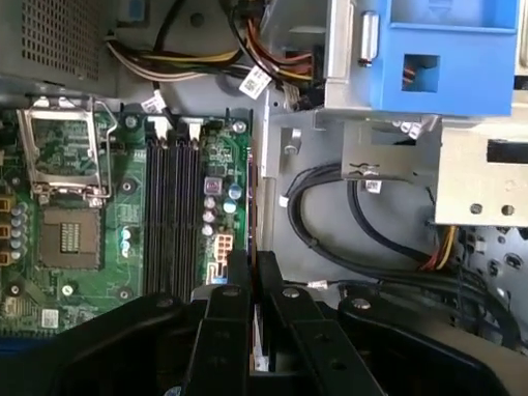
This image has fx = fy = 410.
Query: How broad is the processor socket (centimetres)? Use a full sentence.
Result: A gripper closing on the processor socket needs an opening of about 4.0 cm.
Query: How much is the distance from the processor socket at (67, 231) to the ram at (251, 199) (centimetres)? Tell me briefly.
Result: Straight-line distance, the processor socket to the ram: 12.7 cm.
